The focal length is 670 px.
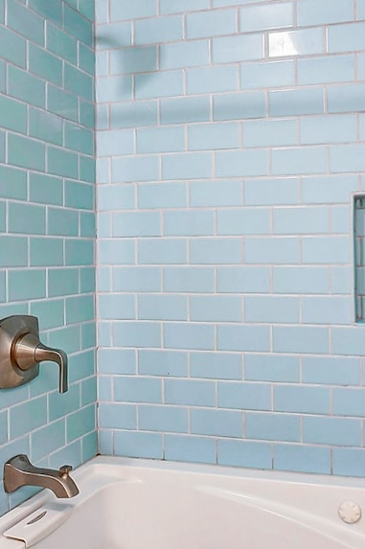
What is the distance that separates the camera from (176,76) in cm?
193

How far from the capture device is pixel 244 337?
1.89 metres

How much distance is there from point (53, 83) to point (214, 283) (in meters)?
0.70

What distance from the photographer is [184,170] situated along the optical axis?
6.31 feet

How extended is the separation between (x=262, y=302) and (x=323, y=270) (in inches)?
7.4

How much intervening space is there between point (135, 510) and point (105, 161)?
3.29ft

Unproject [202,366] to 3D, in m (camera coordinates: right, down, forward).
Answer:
(0.06, 0.26, 1.93)

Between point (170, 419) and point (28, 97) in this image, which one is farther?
point (170, 419)

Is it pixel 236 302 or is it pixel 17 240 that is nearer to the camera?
pixel 17 240

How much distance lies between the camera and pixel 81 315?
1.92 metres

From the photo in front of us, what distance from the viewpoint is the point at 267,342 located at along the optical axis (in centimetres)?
187

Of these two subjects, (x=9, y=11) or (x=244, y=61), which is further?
(x=244, y=61)

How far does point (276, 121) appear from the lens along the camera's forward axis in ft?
6.06

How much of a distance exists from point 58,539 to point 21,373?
40cm

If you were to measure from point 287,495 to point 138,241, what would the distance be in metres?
0.81

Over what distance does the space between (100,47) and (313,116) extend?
68cm

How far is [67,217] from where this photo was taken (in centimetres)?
184

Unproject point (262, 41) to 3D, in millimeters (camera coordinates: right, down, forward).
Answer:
(223, -646, 1852)

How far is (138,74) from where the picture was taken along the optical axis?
1.97 meters

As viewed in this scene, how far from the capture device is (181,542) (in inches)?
70.8

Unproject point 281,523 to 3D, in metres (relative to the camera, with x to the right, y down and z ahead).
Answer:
(0.25, 0.64, 1.75)
